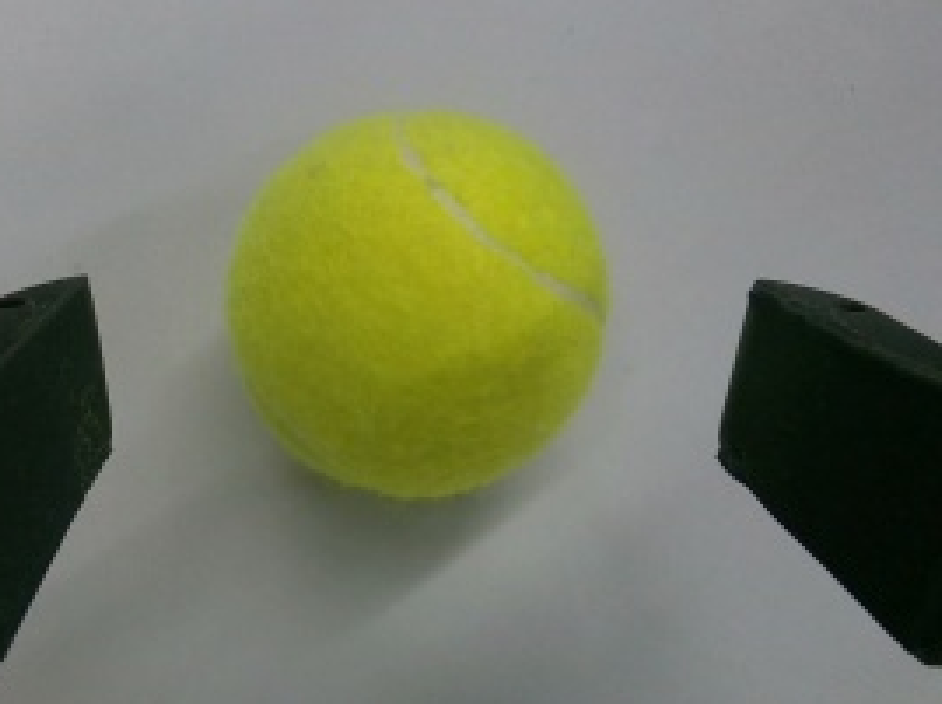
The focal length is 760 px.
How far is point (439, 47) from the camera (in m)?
0.20
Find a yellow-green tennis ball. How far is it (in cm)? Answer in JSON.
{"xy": [421, 299], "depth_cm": 10.5}
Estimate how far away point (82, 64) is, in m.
0.18
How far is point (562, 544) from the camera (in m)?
0.16
